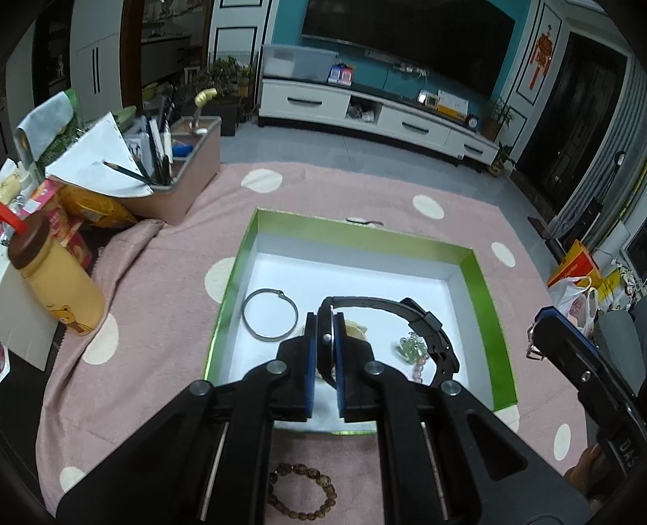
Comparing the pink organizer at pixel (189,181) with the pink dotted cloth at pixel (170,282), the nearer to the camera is the pink dotted cloth.
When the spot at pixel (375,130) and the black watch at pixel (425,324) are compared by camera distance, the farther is the spot at pixel (375,130).
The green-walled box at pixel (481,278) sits 10 in from the camera.
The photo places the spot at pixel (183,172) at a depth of 11 in.
